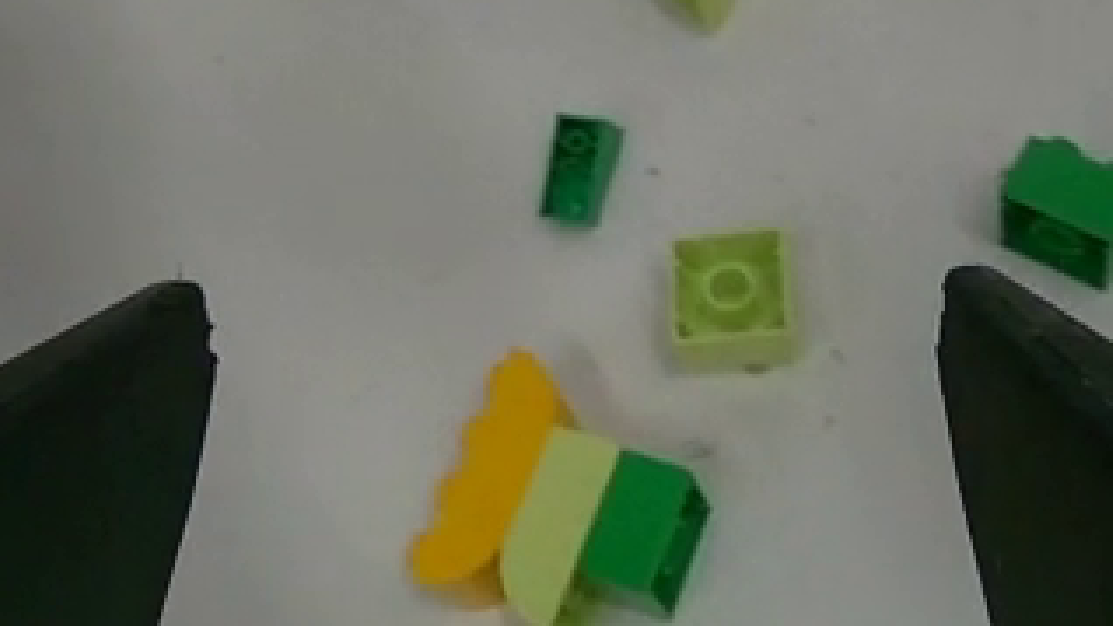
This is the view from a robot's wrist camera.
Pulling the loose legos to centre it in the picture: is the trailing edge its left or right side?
Right.
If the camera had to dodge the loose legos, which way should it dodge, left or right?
Left.
